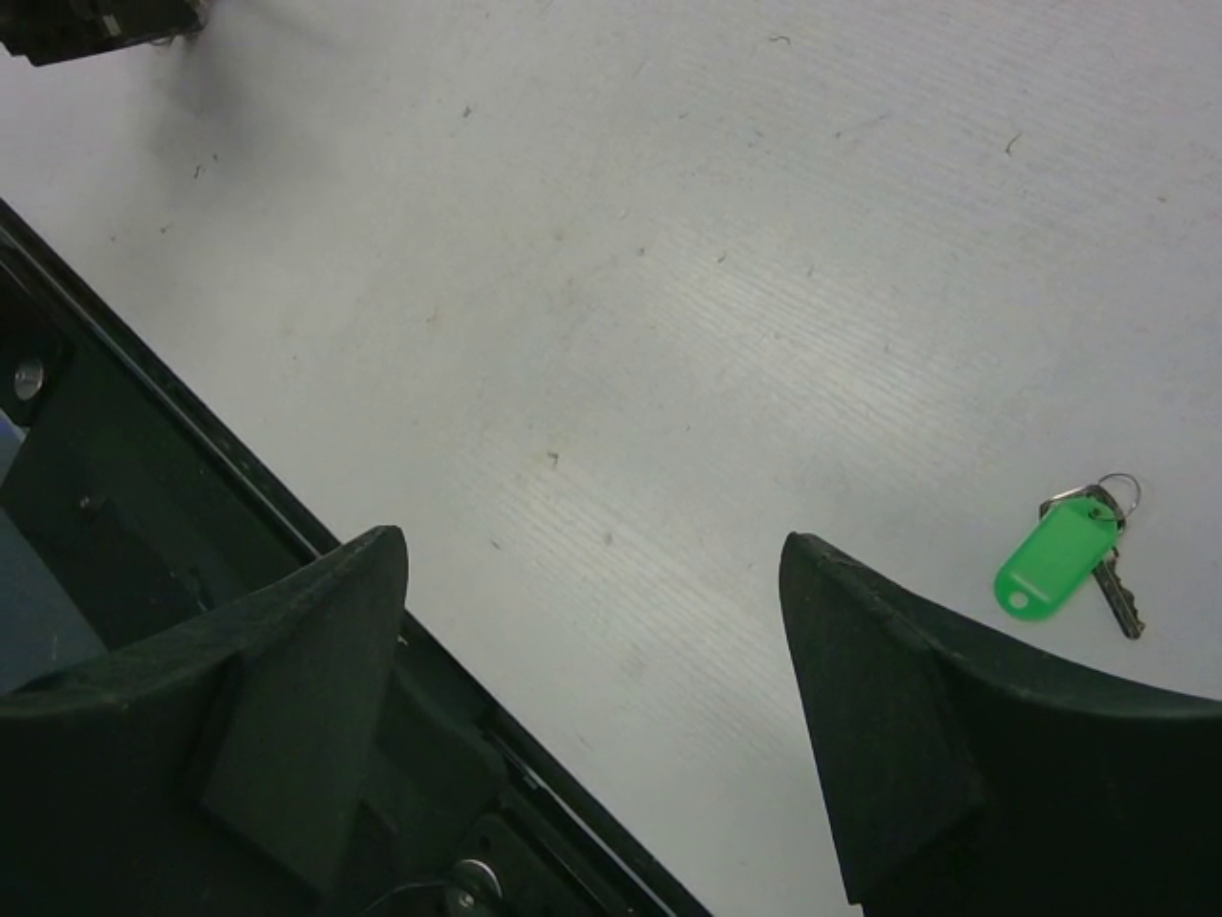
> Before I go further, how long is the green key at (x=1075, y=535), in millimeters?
49
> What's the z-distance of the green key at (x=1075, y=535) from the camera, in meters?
0.257
